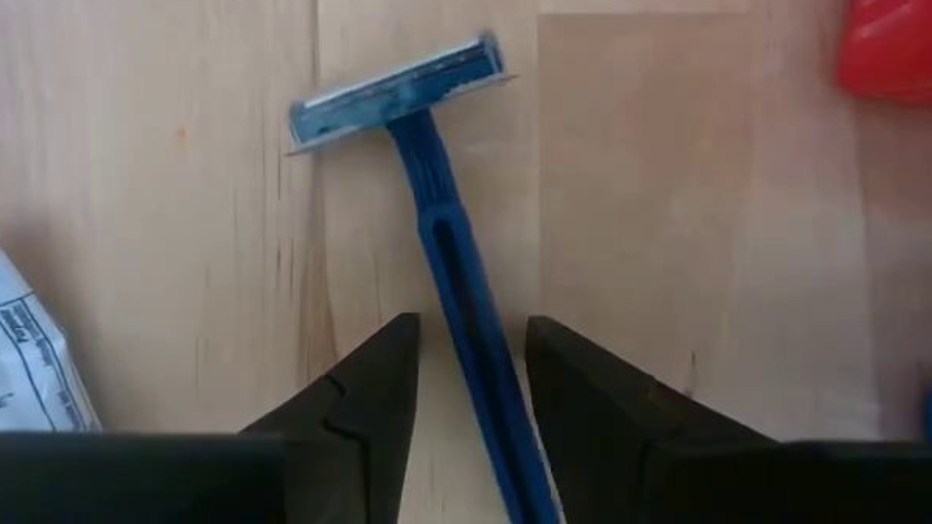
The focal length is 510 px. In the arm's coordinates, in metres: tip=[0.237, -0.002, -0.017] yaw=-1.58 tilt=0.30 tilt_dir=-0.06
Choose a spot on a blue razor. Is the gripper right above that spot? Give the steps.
Blue razor: pixel (434, 237)
Spot straight below the gripper: (484, 332)
Offset right in the picture: about -0.010 m
Offset up in the picture: about 0.021 m
Picture right, in the arm's axes = (cos(yaw), sin(yaw)) = (cos(-1.58), sin(-1.58)) = (-0.009, -1.000)
Picture up, in the arm's axes = (-sin(yaw), cos(yaw)) = (1.000, -0.009)
Move = offset right * picture right + offset up * picture up = -0.010 * (-0.009, -1.000) + 0.021 * (1.000, -0.009) = (0.021, 0.010) m
Goal = tip + move = (0.237, -0.002) + (0.021, 0.010) = (0.258, 0.008) m
Distance to move = sqrt(0.021^2 + 0.010^2) = 0.023 m
Lined up (within 0.02 m)? 0.023 >= 0.02, so no
